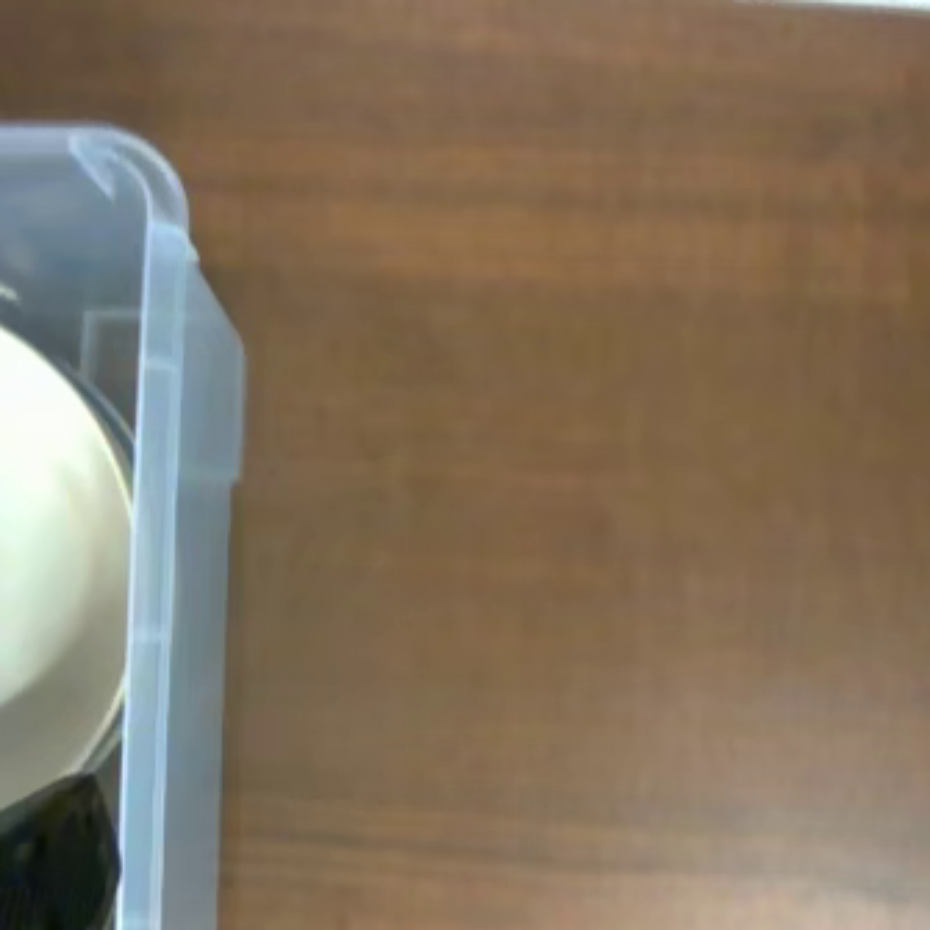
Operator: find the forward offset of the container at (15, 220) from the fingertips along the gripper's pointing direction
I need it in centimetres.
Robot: about 25 cm
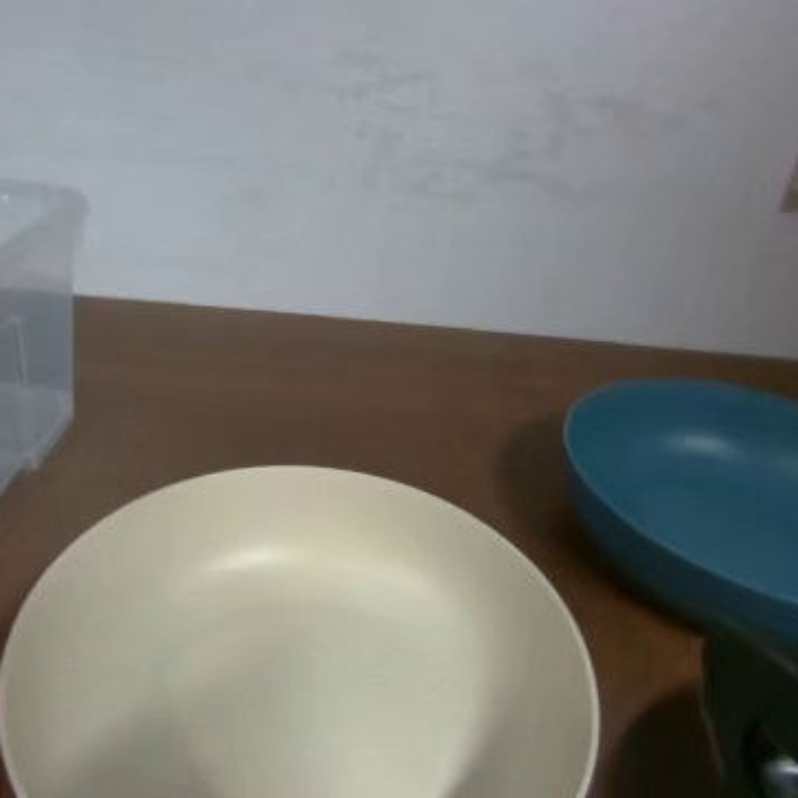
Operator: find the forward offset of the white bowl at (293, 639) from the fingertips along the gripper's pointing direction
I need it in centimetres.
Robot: about 17 cm
